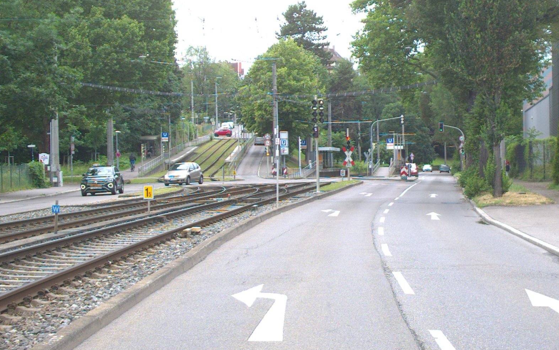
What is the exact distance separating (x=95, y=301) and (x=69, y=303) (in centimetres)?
33

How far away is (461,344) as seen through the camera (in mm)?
10282

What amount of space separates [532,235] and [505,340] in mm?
16413

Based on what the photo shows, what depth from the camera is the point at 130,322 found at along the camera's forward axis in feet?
37.4

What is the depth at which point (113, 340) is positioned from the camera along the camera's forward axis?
33.5 feet

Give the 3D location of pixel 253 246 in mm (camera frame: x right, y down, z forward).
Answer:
(-451, 1269, 21628)

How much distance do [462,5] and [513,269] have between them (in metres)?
26.6

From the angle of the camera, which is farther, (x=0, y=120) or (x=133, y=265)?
(x=0, y=120)

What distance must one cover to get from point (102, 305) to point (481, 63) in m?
32.1

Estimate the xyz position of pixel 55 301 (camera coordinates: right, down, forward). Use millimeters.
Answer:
(-2461, 1387, 13428)

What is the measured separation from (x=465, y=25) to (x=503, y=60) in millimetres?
2258

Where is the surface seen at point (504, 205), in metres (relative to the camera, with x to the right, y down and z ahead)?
(7.59, 1.02, 40.96)

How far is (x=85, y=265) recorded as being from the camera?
18.4 metres

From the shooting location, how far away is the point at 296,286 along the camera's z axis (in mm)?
14855

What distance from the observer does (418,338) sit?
1064cm

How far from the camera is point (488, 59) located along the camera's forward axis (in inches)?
1689

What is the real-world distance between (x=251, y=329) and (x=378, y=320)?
1.38 m

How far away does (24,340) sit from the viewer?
33.4 ft

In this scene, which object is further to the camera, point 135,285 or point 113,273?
point 113,273

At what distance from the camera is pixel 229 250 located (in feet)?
68.0

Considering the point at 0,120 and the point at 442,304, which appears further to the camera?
the point at 0,120

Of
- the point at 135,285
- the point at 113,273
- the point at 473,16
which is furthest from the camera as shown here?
the point at 473,16

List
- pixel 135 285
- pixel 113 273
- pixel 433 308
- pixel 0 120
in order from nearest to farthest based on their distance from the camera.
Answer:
pixel 433 308
pixel 135 285
pixel 113 273
pixel 0 120
